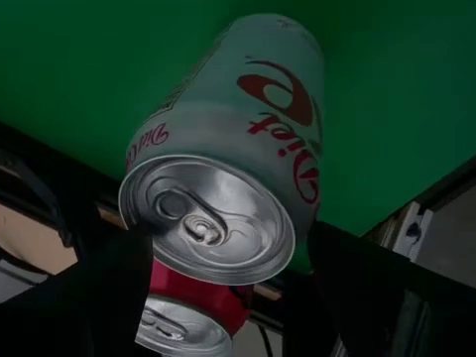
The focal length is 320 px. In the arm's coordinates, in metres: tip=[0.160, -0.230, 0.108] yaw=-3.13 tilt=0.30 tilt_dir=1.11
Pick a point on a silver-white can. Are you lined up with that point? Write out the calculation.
Silver-white can: at (228, 149)
Where the gripper would land: (229, 237)
Offset right in the picture ≈ -0.003 m
Offset up in the picture ≈ 0.034 m
Picture right, in the arm's axes = (cos(yaw), sin(yaw)) = (cos(-3.13), sin(-3.13)) = (-1.000, -0.012)
Picture up, in the arm's axes = (-sin(yaw), cos(yaw)) = (0.012, -1.000)
Move = offset right × picture right + offset up × picture up = -0.003 × (-1.000, -0.012) + 0.034 × (0.012, -1.000) = (0.003, -0.034) m
New position = tip + move = (0.160, -0.230) + (0.003, -0.034) = (0.163, -0.264) m
Length of the move = √(0.003² + (-0.034)²) = 0.034 m
Lined up (within 0.02 m)? 0.034 ≥ 0.02, so no
